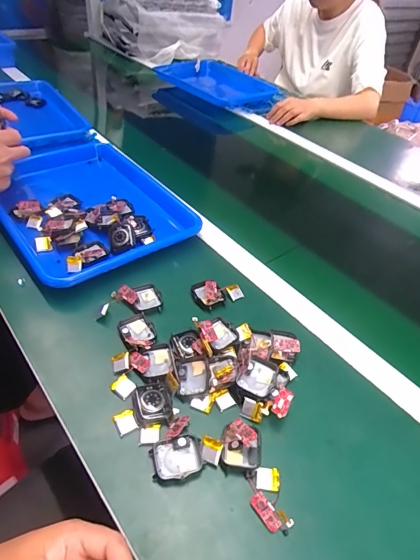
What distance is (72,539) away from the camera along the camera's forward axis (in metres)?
0.279

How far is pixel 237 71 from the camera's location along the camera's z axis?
49.70 inches

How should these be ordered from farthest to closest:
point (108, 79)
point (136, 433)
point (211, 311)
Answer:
point (108, 79) → point (211, 311) → point (136, 433)

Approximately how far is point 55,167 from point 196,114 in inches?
20.31

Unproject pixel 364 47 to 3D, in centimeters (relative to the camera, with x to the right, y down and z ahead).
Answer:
(43.8, -66.1, 106.1)

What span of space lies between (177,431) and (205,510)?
0.070 meters

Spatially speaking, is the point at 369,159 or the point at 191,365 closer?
the point at 191,365

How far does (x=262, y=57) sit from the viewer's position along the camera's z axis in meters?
1.416

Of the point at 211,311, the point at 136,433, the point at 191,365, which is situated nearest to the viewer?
the point at 136,433

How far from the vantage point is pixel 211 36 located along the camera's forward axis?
4.532ft

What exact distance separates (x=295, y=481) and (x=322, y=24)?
1272 mm

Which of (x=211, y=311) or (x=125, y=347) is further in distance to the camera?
(x=211, y=311)

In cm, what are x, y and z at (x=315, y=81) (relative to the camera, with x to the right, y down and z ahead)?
(33.6, -63.3, 119.1)

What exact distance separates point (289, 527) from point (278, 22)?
4.892 ft

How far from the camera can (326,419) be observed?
396mm

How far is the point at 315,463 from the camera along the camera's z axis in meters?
0.364

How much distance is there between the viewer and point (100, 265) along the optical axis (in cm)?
48.3

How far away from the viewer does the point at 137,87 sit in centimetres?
135.1

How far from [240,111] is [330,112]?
0.250m

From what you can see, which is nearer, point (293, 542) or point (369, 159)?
point (293, 542)

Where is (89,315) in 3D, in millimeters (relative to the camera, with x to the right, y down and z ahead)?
(-150, 44, 465)

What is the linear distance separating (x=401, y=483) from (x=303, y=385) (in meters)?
0.125

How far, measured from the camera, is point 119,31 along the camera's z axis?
130.0 centimetres
